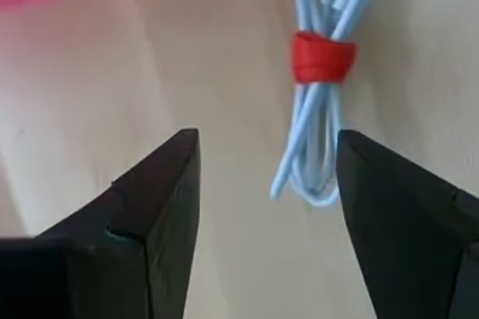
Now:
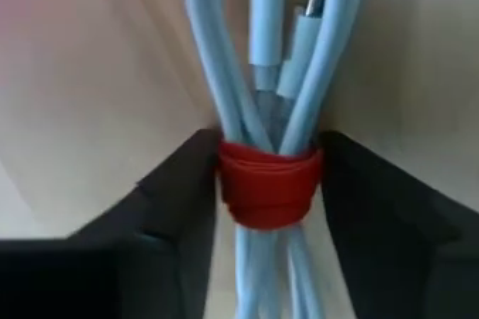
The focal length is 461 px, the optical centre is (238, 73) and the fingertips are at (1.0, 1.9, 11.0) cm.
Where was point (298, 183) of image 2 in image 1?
[339, 55]
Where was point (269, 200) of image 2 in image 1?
[320, 61]
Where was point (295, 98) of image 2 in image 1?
[343, 10]
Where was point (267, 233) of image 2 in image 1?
[315, 85]
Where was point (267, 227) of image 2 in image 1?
[316, 80]
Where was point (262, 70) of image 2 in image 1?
out of view
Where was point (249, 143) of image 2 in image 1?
[313, 32]
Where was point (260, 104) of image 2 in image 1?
[322, 12]
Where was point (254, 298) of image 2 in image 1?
[302, 128]
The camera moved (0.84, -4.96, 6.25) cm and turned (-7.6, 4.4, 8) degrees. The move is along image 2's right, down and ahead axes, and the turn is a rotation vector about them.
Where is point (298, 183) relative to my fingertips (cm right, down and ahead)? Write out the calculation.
Same point in image 1: (339, 55)
Lens distortion: small
With the camera's turn undone = (339, 55) rotated by (7.6, -4.4, -8) degrees = (296, -18)
Disparity in y = -18 - 183 = -201 px
Pixels from centre = -18 - 73 = -91 px
Depth = (focal length * move down - pixels from centre * move ahead) / disparity = (461 * (-4.96) - (-91) * 6.25) / (-201) = (-2286.56 - (-568.75)) / (-201) = -1717.81 / (-201) = 8.5 cm
Right of the camera = (x - centre x) * depth / focal length = (298 - 238) * 8.5 / 461 = 1.1 cm
Down from the camera = (y - centre y) * depth / focal length = (183 - 73) * 8.5 / 461 = 2.0 cm
From the fingertips = (right, down, depth) - fingertips = (1.1, 2.0, 8.5) - (1.0, 1.9, 11.0) = (0.1, 0.1, -2.5) cm
If I closed now, would that point be between the fingertips? yes
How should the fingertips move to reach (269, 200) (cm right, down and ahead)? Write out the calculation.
Same point in image 1: (320, 61)
Lens distortion: small
With the camera's turn undone = (320, 61) rotated by (7.6, -4.4, -8) degrees = (278, -9)
Disparity in y = -9 - 200 = -209 px
Pixels from centre = -9 - 73 = -82 px
Depth = (focal length * move down - pixels from centre * move ahead) / disparity = (461 * (-4.96) - (-82) * 6.25) / (-209) = (-2286.56 - (-512.5)) / (-209) = -1774.06 / (-209) = 8.5 cm
Right of the camera = (x - centre x) * depth / focal length = (269 - 238) * 8.5 / 461 = 0.6 cm
Down from the camera = (y - centre y) * depth / focal length = (200 - 73) * 8.5 / 461 = 2.3 cm
From the fingertips = (right, down, depth) - fingertips = (0.6, 2.3, 8.5) - (1.0, 1.9, 11.0) = (-0.4, 0.4, -2.5) cm
If I closed now, would that point be between the fingertips? yes
